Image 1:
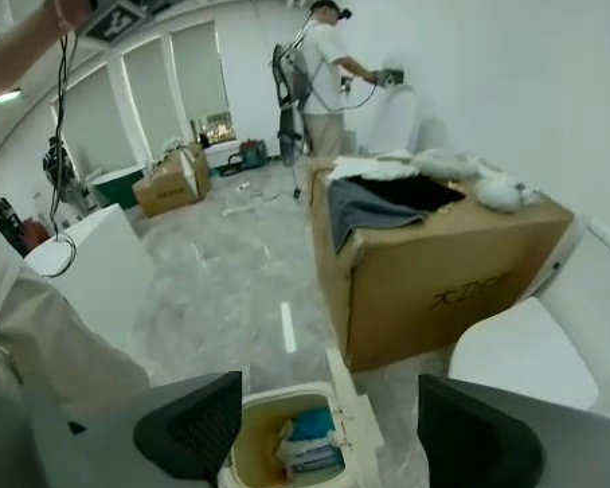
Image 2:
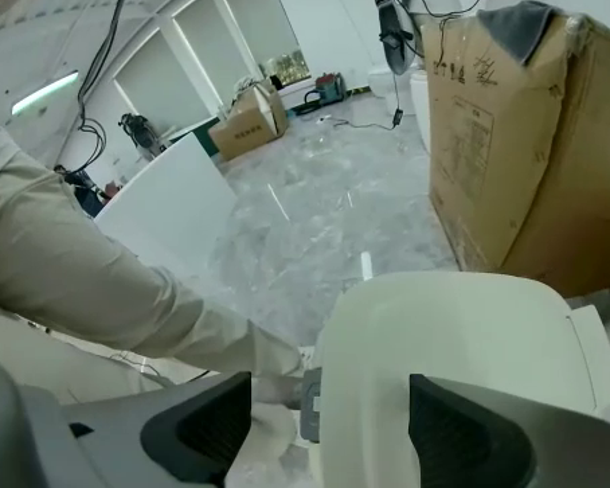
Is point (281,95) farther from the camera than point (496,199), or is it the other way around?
point (281,95)
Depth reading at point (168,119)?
Estimated at 9.7 ft.
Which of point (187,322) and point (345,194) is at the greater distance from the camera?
Farther: point (345,194)
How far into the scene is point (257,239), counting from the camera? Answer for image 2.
It's roughly 3.3 ft from the lens.
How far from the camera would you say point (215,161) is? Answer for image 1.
10.2 ft.
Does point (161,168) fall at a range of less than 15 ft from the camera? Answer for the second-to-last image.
Yes
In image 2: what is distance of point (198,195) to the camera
Its depth is about 3.7 ft.
